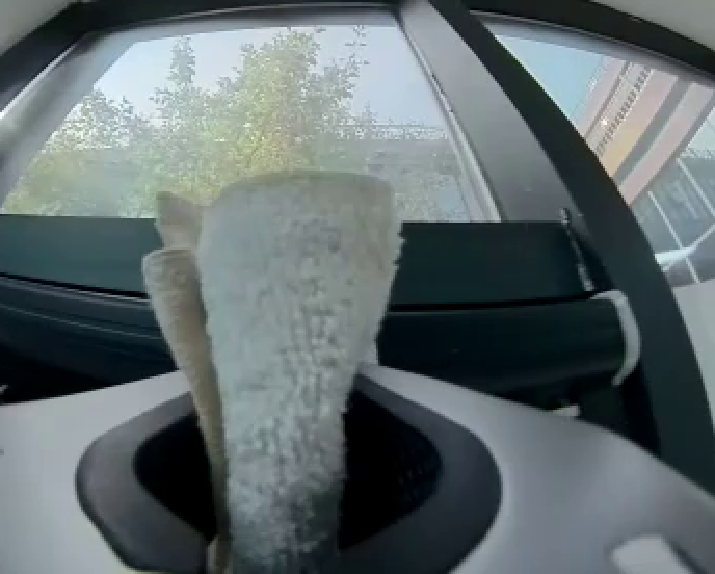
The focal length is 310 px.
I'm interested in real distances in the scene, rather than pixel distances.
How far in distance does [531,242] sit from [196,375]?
174 mm

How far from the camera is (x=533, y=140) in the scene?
20.5 cm

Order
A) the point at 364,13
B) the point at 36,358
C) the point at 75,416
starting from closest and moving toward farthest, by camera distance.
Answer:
the point at 75,416
the point at 36,358
the point at 364,13

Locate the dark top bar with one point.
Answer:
[13, 288]

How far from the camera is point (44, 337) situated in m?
0.110

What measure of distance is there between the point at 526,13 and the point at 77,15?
129.9 centimetres

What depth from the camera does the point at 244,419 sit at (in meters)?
0.082

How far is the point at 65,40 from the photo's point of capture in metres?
0.452

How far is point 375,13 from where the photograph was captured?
0.567m

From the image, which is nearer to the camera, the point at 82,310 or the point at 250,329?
the point at 250,329

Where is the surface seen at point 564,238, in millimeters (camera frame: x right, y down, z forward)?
(123, -24, 173)

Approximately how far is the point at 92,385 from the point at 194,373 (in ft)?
0.314

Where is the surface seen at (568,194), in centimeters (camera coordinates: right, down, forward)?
(13.4, -5.1, 17.8)

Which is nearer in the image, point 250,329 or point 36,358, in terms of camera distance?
point 250,329

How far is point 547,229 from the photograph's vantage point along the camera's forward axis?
176 millimetres

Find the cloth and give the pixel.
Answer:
[273, 350]

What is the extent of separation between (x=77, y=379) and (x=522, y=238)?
0.817 ft

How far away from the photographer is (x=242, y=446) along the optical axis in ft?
0.269

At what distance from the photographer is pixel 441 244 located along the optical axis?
0.166 meters
